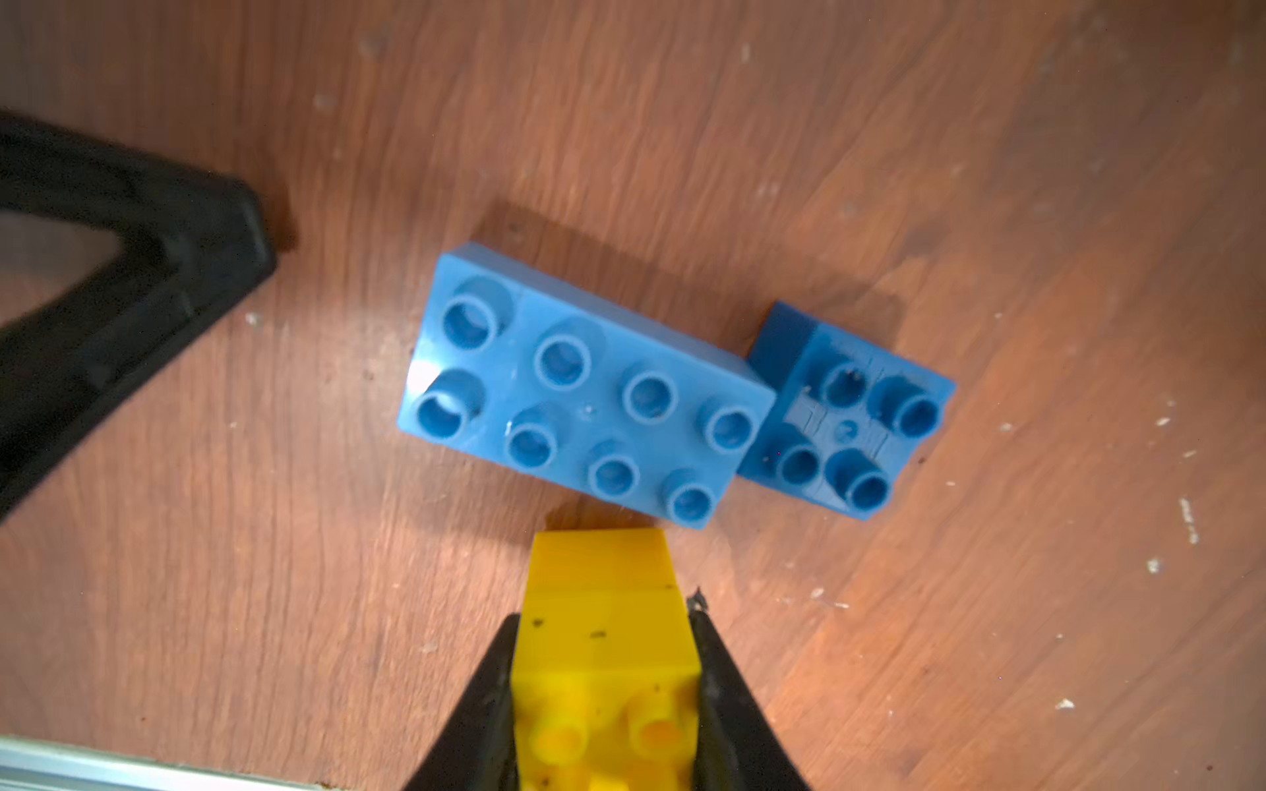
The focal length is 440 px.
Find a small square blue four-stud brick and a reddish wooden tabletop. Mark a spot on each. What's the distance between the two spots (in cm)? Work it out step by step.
Small square blue four-stud brick: at (850, 411), depth ≈ 8.2 cm
Reddish wooden tabletop: at (959, 171), depth ≈ 9.0 cm
Gap in the image plane ≈ 5.2 cm
Depth gap = 9.0 − 8.2 = 0.8 cm
Total distance = √(gap in the image plane² + depth gap²) = √(5.2² + 0.8²) = 5.3 cm
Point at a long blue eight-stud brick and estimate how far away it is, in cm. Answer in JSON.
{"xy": [582, 389], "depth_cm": 7.7}
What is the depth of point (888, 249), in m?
0.09
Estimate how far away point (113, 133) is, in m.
0.08
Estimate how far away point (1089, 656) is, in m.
0.14
